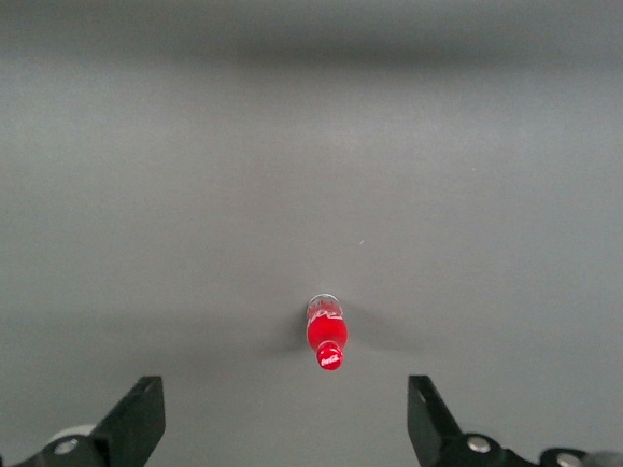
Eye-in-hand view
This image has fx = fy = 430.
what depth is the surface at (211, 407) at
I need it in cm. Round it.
It's roughly 66 centimetres from the lens.
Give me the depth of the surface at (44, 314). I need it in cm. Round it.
Depth: 64 centimetres.
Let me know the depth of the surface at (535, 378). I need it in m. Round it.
0.66 metres or so.
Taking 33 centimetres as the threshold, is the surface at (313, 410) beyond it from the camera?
yes
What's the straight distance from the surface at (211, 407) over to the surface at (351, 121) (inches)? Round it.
My estimate is 19 inches.
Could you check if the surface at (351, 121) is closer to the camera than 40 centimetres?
no
